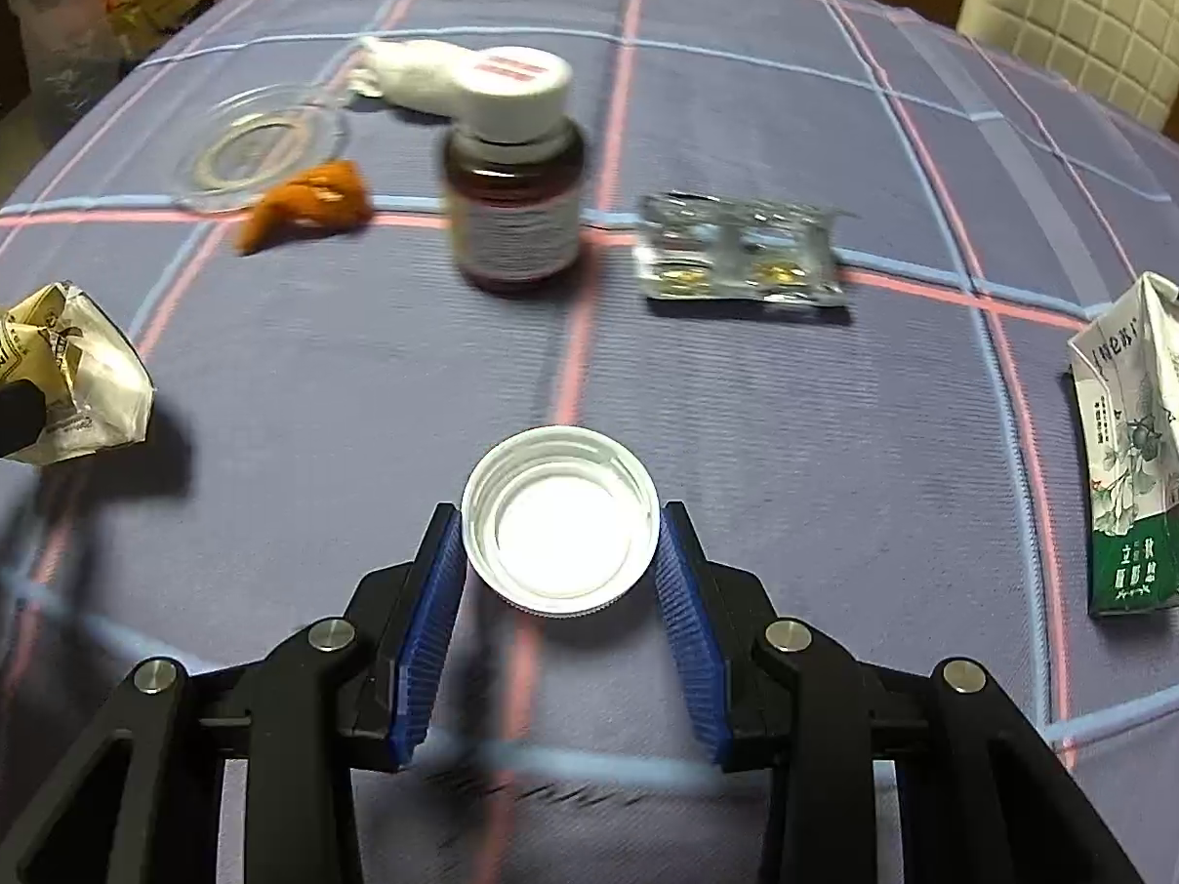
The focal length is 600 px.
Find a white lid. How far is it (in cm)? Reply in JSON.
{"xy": [558, 502], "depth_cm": 12.8}
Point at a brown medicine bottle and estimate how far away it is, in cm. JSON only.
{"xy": [514, 148], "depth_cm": 14.9}
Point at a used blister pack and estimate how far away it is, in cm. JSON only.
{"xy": [699, 246], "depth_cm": 19.7}
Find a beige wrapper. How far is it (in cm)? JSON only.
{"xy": [60, 342], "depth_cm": 12.4}
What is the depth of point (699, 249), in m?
0.196
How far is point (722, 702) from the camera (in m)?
0.066
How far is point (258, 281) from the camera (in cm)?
19.2
